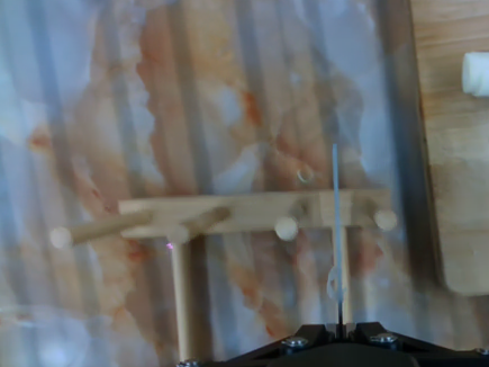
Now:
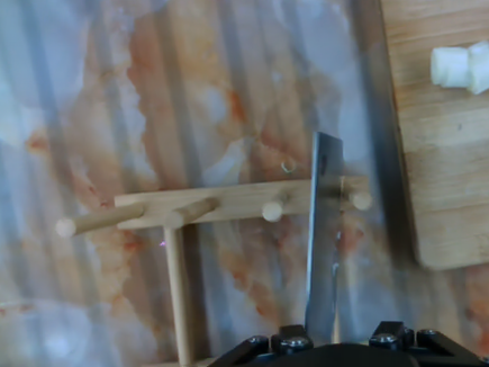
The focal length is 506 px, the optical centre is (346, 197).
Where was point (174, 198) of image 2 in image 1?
[182, 206]
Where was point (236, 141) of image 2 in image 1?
[250, 146]
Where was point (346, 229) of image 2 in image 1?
[365, 246]
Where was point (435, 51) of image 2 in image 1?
[467, 56]
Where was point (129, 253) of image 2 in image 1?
[133, 263]
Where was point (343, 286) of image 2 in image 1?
[358, 306]
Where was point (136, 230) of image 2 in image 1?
[141, 239]
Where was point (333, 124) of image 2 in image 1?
[354, 131]
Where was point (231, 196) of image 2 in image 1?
[242, 206]
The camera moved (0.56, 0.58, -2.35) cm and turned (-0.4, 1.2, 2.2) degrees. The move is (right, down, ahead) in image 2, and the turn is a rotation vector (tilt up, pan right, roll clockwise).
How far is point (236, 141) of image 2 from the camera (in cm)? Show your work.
Same point in image 1: (250, 146)
Lens distortion: small
Without the rotation = (250, 146) rotated by (0.4, -1.2, -2.2) degrees = (237, 146)
Parallax in y = 146 - 141 = 5 px, too small to triangulate
Depth by eye ≈ 33.2 cm
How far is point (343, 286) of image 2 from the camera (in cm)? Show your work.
Same point in image 1: (358, 306)
Lens distortion: small
Without the rotation = (358, 306) rotated by (0.4, -1.2, -2.2) degrees = (351, 302)
Parallax in y = 302 - 286 = 16 px
Pixels from centre = 302 - 197 = 105 px
Depth = (focal length × move down - pixels from centre × move ahead) / parallax = (506 × 0.58 - 105 × (-2.35)) / 16 = (293.48 - (-246.75)) / 16 = 540.23 / 16 = 33.8 cm
